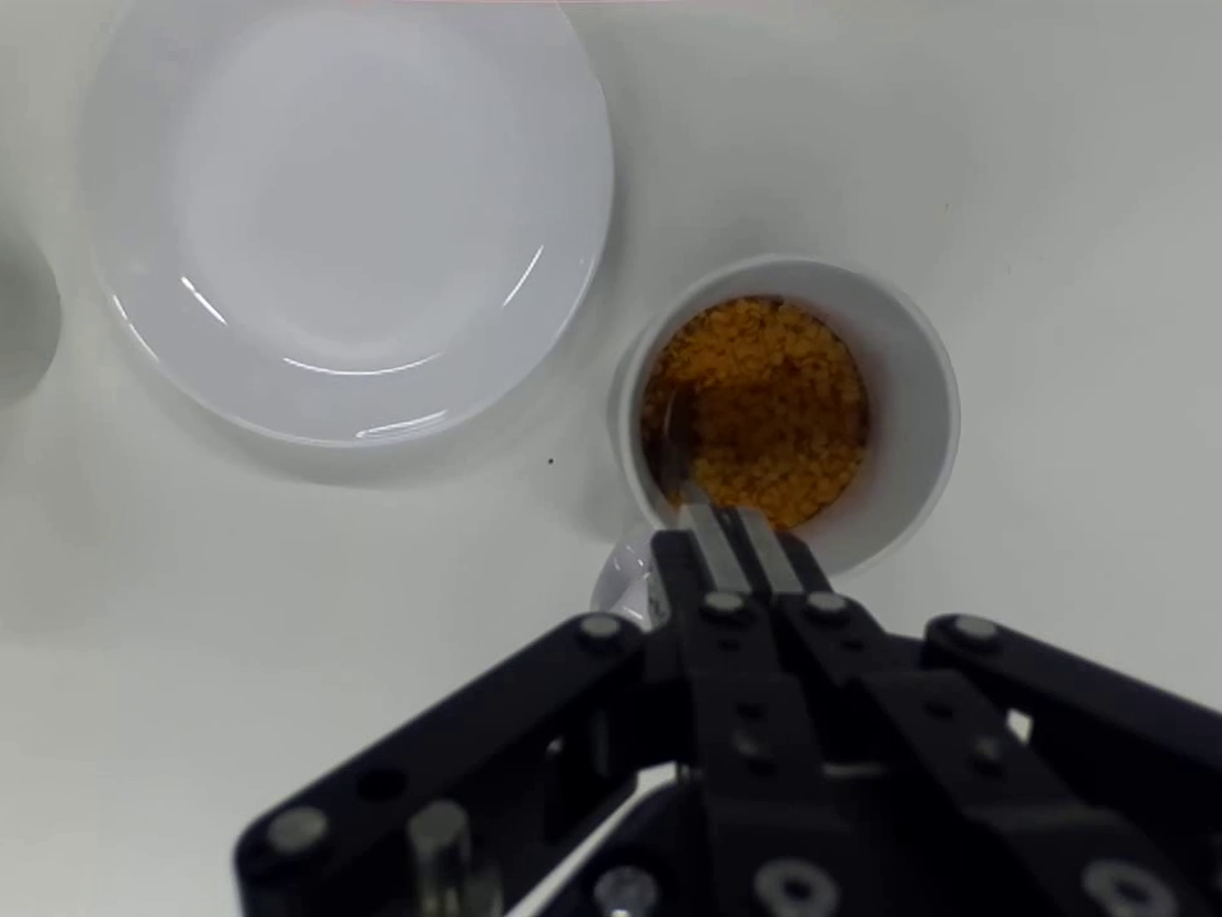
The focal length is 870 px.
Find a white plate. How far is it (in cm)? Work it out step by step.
Pixel: (346, 167)
Opposite edges: (92, 222), (607, 222)
Size in pixels = 607 − 92 = 515 px
Physical size ≈ 18.5 cm
Depth = focal length × physical size / size in pixels = 870 × 18.5 / 515 = 31.3 cm
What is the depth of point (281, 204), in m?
0.320
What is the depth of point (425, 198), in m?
0.318
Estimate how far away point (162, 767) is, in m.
0.338
